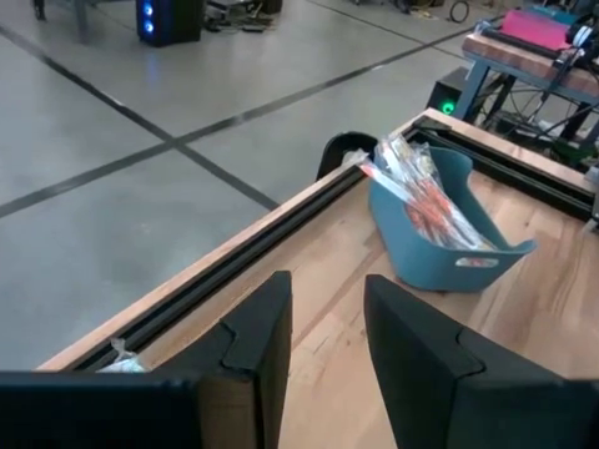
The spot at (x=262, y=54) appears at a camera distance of 12 feet.
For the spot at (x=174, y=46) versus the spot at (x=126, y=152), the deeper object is the spot at (x=174, y=46).
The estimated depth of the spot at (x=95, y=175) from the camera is 6 feet.
